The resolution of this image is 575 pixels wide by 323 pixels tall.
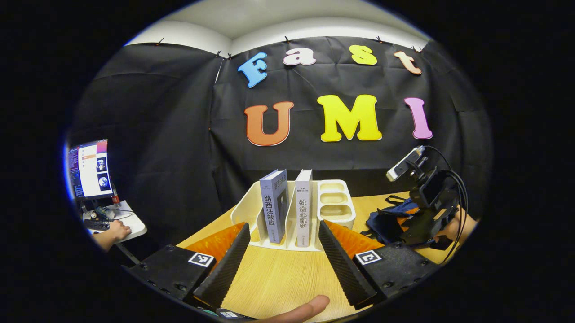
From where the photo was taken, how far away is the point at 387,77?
0.597m

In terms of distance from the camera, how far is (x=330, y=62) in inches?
26.74

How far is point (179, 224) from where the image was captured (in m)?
0.609

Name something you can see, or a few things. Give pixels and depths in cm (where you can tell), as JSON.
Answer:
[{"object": "cream bookshelf", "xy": [334, 204], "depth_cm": 37.5}, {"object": "monitor", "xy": [90, 168]}, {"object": "blue schoolbag", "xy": [391, 220], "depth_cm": 33.8}, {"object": "wooden worktop", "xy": [279, 278]}, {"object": "blue-grey book", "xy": [274, 205], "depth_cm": 36.7}, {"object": "pale grey book", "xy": [304, 207], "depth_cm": 34.1}]

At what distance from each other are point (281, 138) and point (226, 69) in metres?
0.847

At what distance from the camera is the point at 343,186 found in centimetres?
45.9

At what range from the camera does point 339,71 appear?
2.204 ft

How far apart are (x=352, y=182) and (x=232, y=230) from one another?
743 mm

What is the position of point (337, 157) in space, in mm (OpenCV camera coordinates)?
(272, -36, 734)

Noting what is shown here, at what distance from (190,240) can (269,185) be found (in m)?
0.362

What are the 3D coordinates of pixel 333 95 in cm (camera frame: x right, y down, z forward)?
(26.2, -43.1, 69.9)

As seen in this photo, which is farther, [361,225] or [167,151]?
[167,151]

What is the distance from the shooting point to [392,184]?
0.679 meters

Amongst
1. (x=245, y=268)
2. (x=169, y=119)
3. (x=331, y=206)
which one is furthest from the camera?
(x=169, y=119)

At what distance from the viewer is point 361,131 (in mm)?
688

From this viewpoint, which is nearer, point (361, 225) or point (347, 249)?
point (347, 249)

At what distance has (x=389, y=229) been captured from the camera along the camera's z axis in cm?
31.6

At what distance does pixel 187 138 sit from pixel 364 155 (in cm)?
103.8
